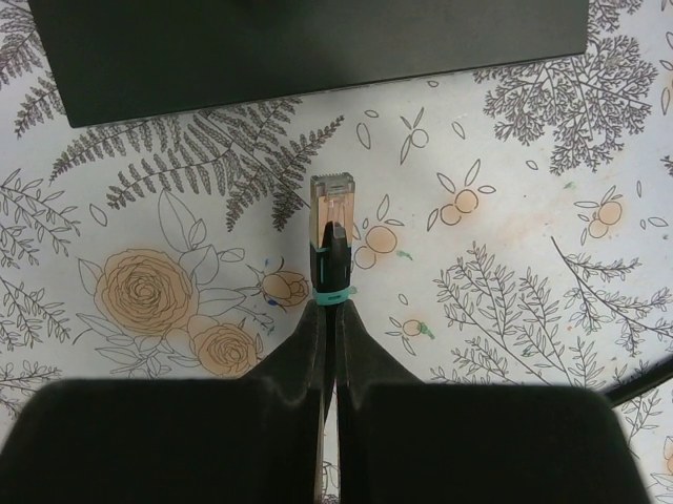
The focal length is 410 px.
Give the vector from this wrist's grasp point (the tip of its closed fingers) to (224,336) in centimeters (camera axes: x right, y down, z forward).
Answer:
(-4.7, 1.5, 2.8)

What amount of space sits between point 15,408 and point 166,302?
0.09 metres

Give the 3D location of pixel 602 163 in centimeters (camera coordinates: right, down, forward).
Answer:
(10.4, -3.7, 16.1)

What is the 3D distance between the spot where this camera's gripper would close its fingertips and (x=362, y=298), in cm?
2.8

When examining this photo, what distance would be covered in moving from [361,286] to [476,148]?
0.231 ft

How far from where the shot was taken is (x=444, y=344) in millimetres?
184

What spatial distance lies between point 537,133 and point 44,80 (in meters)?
0.18

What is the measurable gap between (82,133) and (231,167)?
2.12 inches

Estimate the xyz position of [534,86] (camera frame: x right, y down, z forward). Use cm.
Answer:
(7.2, -6.2, 15.0)

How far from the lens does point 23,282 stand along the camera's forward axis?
6.48 inches

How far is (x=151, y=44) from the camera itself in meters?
0.12

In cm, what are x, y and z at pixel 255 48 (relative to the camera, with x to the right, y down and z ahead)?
(-2.4, -6.0, 11.9)

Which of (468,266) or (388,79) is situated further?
(468,266)

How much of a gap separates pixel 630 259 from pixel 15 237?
25.1cm

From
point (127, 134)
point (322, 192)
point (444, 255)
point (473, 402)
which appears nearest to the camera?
point (473, 402)

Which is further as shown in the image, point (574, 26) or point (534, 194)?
point (534, 194)

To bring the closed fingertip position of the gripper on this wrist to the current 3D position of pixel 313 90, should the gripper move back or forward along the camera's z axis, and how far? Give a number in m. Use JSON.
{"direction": "back", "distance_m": 0.025}

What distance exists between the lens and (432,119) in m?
0.15

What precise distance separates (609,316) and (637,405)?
5.6 cm

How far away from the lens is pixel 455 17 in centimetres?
11.9

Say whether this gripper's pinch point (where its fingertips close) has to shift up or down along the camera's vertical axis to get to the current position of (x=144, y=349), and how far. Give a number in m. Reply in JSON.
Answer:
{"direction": "down", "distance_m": 0.021}

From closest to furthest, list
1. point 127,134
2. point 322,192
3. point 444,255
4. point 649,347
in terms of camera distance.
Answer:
point 322,192
point 127,134
point 444,255
point 649,347

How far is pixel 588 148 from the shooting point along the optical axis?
158mm

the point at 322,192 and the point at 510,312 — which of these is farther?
the point at 510,312

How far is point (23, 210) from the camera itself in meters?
0.15

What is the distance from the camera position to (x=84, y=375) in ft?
0.59

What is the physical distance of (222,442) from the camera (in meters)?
0.03
